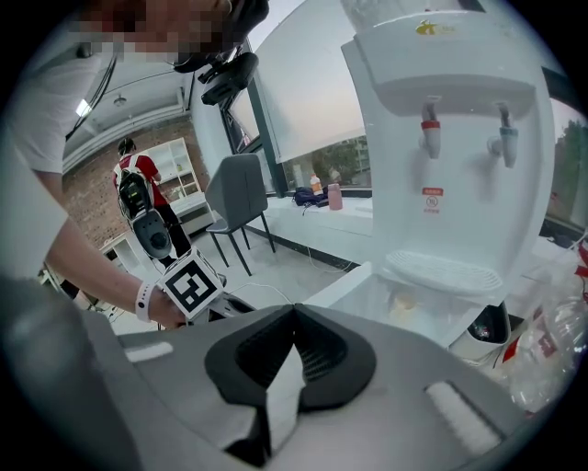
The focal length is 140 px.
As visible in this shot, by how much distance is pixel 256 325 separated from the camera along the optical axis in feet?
0.239

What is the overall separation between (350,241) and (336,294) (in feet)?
1.618

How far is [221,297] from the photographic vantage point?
0.198 meters

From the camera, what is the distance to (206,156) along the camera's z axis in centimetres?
212.3

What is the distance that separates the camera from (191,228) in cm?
252.7

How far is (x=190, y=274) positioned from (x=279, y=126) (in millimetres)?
1429

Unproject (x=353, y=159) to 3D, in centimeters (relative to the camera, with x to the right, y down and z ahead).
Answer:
(41.0, -52.8, 82.6)

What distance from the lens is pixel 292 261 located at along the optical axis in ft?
3.501

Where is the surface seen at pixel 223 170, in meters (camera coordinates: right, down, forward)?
(-0.357, -0.348, 0.638)

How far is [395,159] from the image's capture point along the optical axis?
0.167 m

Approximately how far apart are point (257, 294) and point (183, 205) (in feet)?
8.122

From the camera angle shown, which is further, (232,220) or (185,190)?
(185,190)

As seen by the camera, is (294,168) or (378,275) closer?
(378,275)

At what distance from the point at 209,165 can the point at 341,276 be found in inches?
111.07

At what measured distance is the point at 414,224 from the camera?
201 mm

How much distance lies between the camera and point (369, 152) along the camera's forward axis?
0.181 meters

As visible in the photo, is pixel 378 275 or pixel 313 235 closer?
pixel 378 275

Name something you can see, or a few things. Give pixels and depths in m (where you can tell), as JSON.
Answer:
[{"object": "grey chair", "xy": [233, 199], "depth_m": 0.762}, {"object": "water dispenser", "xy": [442, 138]}]
